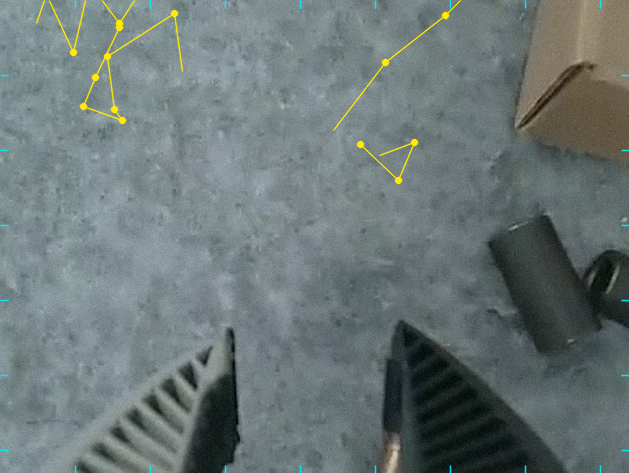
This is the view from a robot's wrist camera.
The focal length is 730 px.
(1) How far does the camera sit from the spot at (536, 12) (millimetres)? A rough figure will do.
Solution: about 208 millimetres
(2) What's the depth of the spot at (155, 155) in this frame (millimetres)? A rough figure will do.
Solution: about 197 millimetres
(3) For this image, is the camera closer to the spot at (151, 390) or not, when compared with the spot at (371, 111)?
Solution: yes
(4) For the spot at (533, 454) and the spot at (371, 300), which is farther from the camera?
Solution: the spot at (371, 300)
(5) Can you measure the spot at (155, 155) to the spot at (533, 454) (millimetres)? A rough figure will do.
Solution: about 134 millimetres
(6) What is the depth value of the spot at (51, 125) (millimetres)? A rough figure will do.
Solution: about 198 millimetres
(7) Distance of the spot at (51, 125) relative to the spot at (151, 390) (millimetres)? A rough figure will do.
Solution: about 111 millimetres
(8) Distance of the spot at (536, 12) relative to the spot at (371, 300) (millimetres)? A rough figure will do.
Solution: about 93 millimetres
